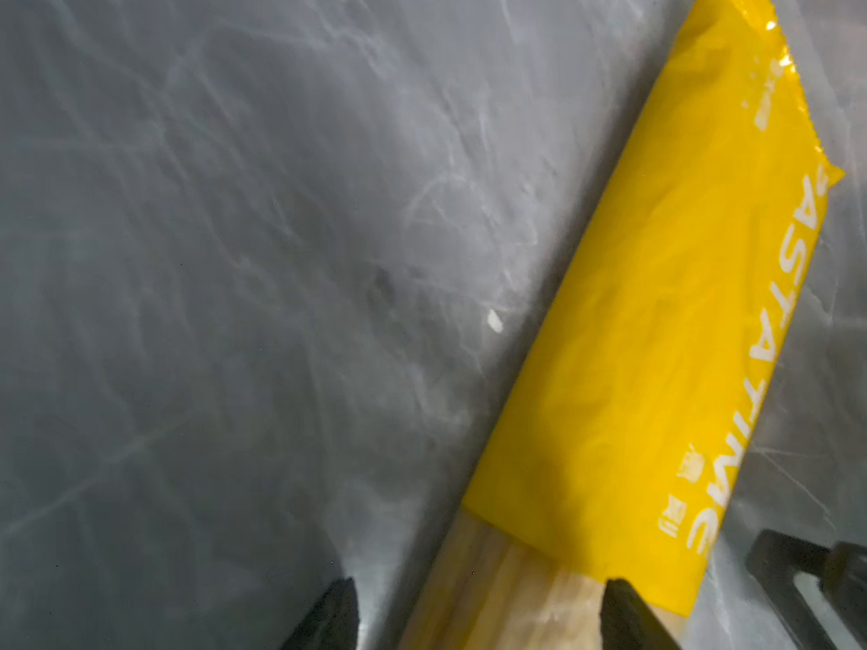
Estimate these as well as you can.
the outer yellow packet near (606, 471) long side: 15.0 centimetres
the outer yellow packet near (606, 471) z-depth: 10.7 centimetres
